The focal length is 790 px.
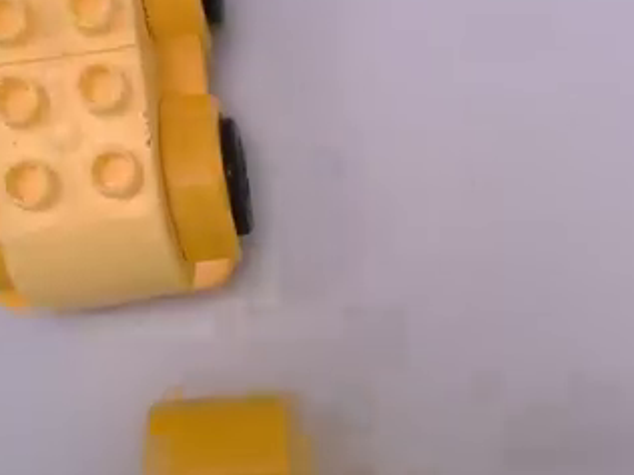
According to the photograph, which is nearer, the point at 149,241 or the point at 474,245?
the point at 149,241

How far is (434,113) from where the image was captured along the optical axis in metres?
0.19

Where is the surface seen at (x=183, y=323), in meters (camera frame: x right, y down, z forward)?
(-0.032, 0.021, 0.188)

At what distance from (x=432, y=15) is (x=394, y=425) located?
3.94 inches

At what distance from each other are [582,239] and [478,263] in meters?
0.03

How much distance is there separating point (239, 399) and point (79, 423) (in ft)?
0.13

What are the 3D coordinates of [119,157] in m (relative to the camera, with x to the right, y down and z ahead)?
(-0.037, -0.015, 0.152)

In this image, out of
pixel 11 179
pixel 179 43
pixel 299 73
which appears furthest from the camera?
pixel 299 73

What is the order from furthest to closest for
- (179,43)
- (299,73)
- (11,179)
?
(299,73), (179,43), (11,179)

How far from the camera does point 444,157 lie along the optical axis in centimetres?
19.1

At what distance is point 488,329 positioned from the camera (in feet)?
0.62

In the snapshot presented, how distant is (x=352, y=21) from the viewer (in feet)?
0.64

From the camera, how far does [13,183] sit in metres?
0.15

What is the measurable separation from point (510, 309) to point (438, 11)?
75mm

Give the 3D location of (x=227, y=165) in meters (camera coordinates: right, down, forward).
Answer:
(-0.019, -0.015, 0.168)

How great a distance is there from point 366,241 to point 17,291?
0.08 metres

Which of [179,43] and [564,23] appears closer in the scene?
[179,43]

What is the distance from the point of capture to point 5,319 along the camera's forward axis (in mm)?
188

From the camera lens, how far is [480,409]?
187 mm

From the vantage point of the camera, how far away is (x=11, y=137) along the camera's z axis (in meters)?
0.15

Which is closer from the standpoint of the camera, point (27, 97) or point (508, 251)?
point (27, 97)

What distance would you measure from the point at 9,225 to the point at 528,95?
12.2 cm

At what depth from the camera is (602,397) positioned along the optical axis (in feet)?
0.61
